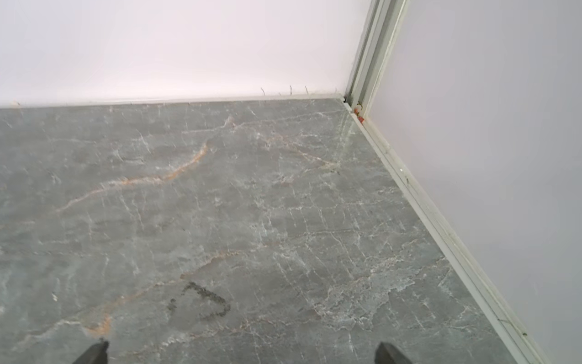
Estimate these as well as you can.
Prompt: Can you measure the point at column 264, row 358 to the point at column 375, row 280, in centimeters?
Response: 11.8 cm.

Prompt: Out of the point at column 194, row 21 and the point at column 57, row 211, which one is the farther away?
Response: The point at column 194, row 21.

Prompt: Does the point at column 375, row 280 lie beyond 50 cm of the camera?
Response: Nope.

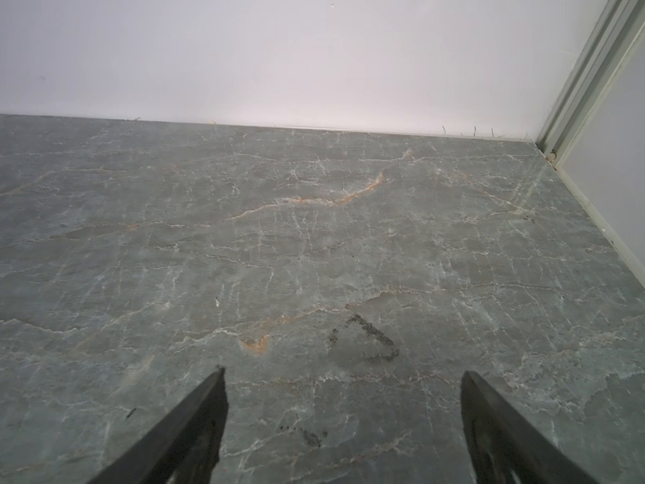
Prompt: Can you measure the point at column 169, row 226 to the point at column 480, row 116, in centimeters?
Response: 43.3 cm.

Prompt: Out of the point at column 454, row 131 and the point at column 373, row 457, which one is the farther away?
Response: The point at column 454, row 131.

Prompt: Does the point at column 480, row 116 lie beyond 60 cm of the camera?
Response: Nope.

